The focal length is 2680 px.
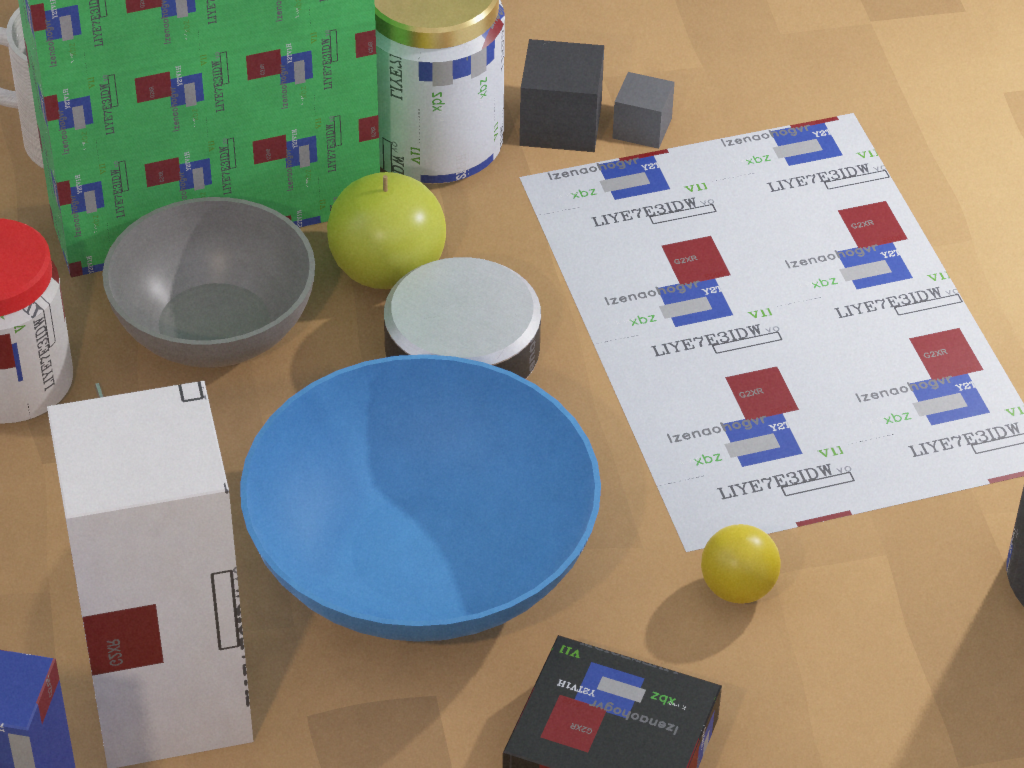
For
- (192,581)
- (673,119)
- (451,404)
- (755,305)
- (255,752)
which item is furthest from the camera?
(673,119)

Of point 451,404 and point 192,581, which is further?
point 451,404

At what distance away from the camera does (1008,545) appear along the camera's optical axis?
138.0 centimetres

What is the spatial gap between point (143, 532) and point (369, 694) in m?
0.195

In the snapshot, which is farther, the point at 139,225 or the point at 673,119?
the point at 673,119

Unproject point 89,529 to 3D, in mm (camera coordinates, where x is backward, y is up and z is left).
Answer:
(-1152, -63, 182)

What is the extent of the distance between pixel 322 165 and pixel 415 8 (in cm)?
10.3

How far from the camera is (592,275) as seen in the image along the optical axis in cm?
151.3

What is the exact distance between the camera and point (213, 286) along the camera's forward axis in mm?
1497

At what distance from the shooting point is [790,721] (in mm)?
1302

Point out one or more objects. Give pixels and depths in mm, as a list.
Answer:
- block (643, 110): 1571 mm

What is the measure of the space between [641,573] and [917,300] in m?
0.256

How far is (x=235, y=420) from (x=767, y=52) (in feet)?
1.433

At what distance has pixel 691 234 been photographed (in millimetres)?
1537

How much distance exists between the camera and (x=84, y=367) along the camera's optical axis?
145.9 cm

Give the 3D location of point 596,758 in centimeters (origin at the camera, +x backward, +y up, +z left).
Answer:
(-125.1, -17.5, -3.9)

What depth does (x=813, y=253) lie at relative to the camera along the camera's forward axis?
1528 millimetres

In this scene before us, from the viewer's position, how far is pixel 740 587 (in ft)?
4.355
